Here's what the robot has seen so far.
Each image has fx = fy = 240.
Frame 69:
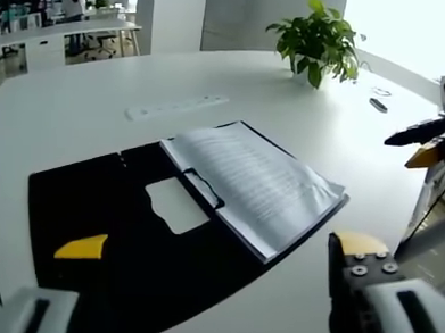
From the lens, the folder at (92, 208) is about thirty-two centimetres away.
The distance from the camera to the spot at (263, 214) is thirty-four centimetres.
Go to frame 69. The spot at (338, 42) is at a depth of seventy-four centimetres.
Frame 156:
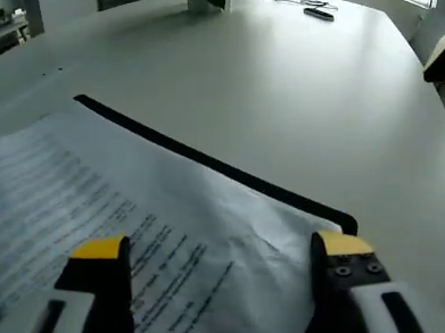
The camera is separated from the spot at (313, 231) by thirteen centimetres.
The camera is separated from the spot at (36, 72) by thirty-three centimetres.
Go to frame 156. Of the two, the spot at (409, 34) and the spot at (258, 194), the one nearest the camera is the spot at (258, 194).
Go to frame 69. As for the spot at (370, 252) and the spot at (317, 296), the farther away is the spot at (317, 296).
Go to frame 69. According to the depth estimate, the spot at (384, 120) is seventy-five centimetres from the camera.
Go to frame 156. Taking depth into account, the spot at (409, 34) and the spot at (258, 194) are two hundred twenty-four centimetres apart.
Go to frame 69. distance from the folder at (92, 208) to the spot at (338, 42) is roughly ninety-two centimetres
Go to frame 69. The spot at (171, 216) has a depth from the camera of thirty-three centimetres.
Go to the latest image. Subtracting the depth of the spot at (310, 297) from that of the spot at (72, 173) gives six centimetres.
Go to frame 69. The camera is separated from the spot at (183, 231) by thirty-two centimetres.
